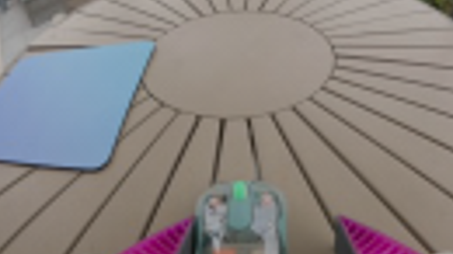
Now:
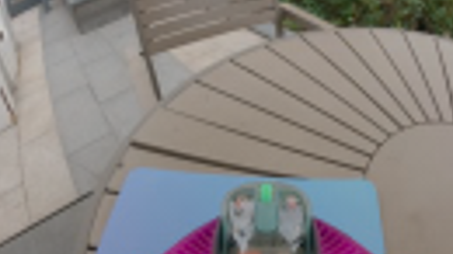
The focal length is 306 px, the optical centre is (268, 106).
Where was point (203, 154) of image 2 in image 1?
[61, 44]
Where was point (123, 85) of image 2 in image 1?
hidden
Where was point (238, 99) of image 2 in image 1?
[97, 15]
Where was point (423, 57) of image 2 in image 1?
out of view
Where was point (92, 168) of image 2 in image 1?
hidden
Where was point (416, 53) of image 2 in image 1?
out of view
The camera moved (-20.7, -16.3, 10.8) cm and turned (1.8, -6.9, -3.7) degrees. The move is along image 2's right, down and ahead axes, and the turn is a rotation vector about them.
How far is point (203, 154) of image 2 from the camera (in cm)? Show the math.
Match in image 1: (61, 44)
Lens distortion: too large to triangulate
Depth ≈ 34.0 cm
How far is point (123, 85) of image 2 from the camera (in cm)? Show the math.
Match in image 1: hidden, so can't triangulate
Depth ≈ 177.4 cm
